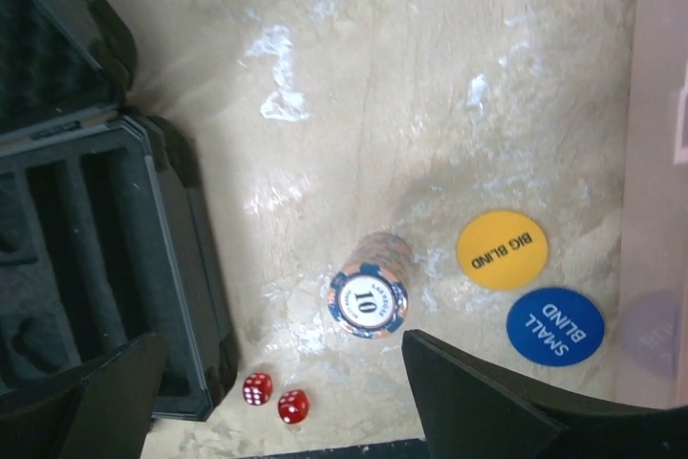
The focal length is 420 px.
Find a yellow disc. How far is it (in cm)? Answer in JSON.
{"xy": [502, 249], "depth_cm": 23.8}
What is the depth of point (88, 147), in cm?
26.3
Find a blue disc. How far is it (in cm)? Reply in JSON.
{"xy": [554, 326], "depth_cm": 23.8}
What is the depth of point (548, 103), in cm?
21.6
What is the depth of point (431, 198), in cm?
24.8
